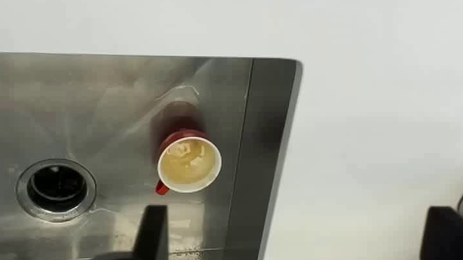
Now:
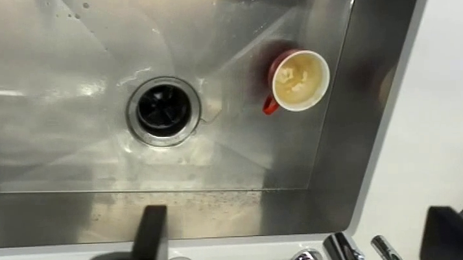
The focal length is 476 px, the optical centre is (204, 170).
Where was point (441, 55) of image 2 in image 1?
[321, 154]
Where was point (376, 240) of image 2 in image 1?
out of view
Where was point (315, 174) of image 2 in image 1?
[229, 236]
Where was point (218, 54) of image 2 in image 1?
[106, 133]
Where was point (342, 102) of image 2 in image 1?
[246, 174]
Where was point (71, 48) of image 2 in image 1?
out of view
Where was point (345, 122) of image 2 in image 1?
[246, 197]
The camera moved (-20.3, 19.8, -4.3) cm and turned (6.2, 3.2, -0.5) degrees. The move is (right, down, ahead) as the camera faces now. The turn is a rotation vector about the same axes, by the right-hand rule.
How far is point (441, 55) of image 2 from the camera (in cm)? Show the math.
Same point in image 1: (321, 154)
Lens distortion: small
With the camera's turn undone = (321, 154) rotated by (-6.2, -3.2, 0.5) degrees = (293, 206)
Shift in y = 206 − 55 = 151 px
Pixels from centre = 206 − 170 = 36 px
Depth = (focal length × move down − pixels from centre × move ahead) ÷ shift = (476 × 19.8 − 36 × (-4.3)) ÷ 151 = (9424.8 − (-154.8)) ÷ 151 = 9579.6 ÷ 151 = 63.4 cm
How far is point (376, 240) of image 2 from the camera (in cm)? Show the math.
Same point in image 1: out of view, so can't triangulate
Depth ≈ 55.4 cm
